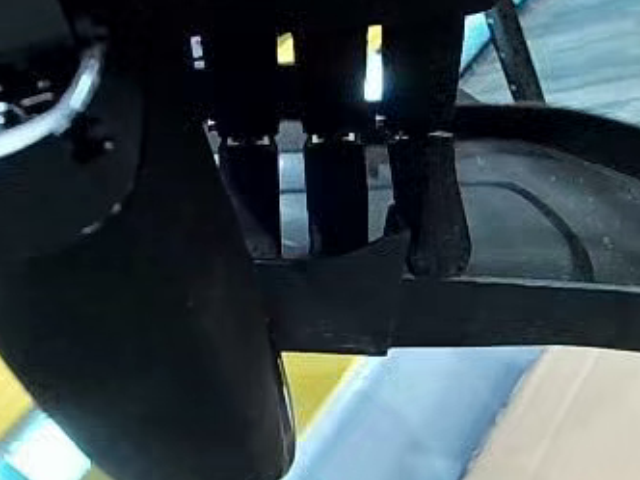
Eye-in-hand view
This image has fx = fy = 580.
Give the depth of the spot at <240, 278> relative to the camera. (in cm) 7.9 cm
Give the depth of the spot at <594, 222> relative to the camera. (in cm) 18.6 cm
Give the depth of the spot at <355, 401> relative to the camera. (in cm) 34.5 cm
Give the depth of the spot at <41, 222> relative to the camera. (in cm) 5.6 cm
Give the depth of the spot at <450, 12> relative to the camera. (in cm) 7.7 cm
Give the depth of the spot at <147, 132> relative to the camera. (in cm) 6.2 cm
